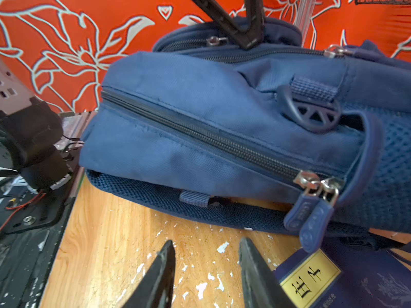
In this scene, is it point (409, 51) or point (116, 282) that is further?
point (409, 51)

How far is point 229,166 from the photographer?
12.1 cm

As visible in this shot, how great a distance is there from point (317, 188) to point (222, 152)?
0.201 feet

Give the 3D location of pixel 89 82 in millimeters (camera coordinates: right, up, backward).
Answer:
(-370, 214, -546)

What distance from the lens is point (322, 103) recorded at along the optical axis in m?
0.100

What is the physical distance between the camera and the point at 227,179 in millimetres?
126

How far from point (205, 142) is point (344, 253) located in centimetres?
26.0

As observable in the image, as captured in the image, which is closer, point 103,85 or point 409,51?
point 103,85

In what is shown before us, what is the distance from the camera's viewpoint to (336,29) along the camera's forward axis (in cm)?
52.3

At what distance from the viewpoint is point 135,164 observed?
0.462ft

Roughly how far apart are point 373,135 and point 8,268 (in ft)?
1.384

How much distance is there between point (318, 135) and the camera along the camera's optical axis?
0.103 metres

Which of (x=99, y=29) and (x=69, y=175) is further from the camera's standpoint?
(x=99, y=29)

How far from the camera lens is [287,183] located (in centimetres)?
11.3

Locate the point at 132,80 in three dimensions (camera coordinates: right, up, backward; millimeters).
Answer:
(-56, 54, -132)

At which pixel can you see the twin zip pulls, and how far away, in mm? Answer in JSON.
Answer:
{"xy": [311, 216], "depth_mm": 104}

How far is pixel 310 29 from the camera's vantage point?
23.91 inches

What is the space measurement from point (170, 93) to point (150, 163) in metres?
0.053
